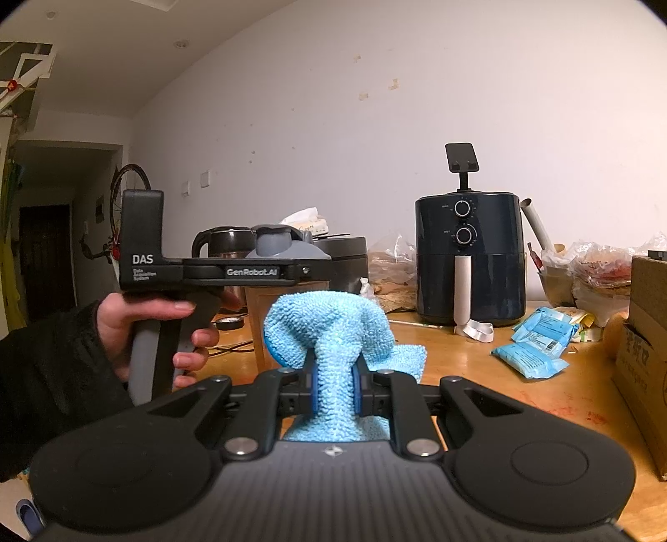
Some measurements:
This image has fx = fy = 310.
range delta the point at [349, 181] minus the blue cloth at [329, 321]: 111 cm.
the point at [279, 339] vs the point at [166, 245] nearer: The point at [279, 339].
the point at [551, 392] minus the point at [450, 487] depth: 26 cm.
the point at [90, 200] range from camera: 292 cm.
Euclidean distance the blue cloth at [329, 321] to the point at [90, 200]: 424 cm.
